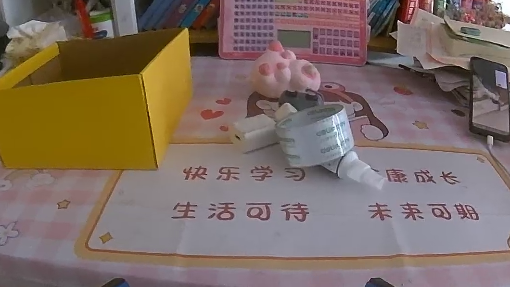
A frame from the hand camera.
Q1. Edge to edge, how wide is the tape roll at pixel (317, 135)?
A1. around 7.9cm

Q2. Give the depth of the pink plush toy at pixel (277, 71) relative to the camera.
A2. around 52.1cm

